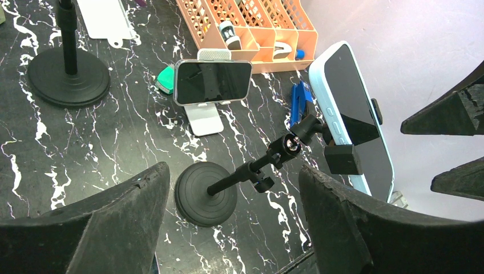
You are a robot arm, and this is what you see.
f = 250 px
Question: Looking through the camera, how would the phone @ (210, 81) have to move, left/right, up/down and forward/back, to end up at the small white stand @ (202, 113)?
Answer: Left 0.024 metres, then down 0.048 metres, then forward 0.069 metres.

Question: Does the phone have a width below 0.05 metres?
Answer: No.

